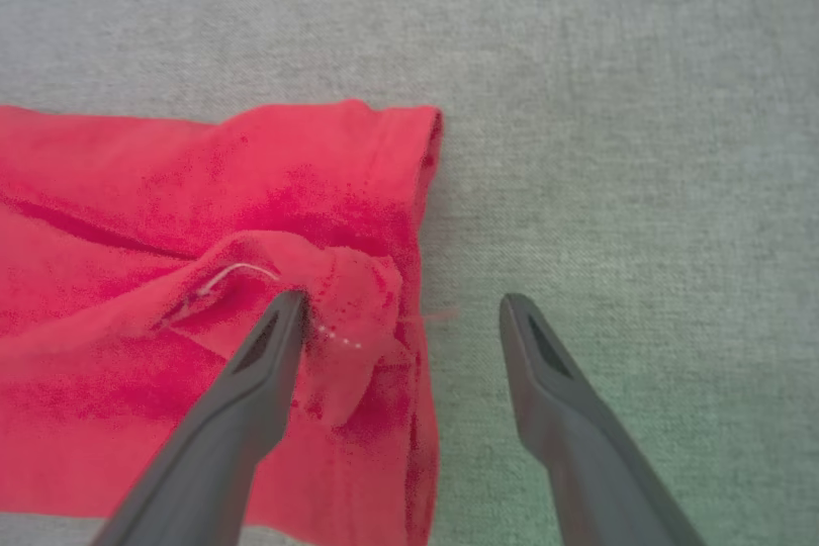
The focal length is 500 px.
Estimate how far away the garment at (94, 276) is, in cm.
15.7
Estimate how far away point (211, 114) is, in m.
0.164
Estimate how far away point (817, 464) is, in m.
0.113
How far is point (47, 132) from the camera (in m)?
0.162
